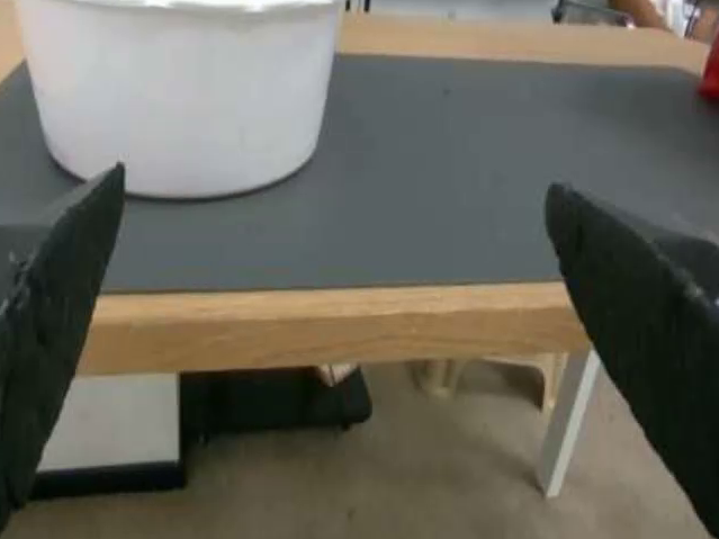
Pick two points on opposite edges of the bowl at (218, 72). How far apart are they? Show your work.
True size ≈ 18.7 cm
Edges: (26, 62), (330, 79)
Size in the image = √((330 − 26)² + (79 − 62)²) = 304 px
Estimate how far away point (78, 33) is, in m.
0.29
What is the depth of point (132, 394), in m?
1.08
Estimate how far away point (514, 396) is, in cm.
145.2
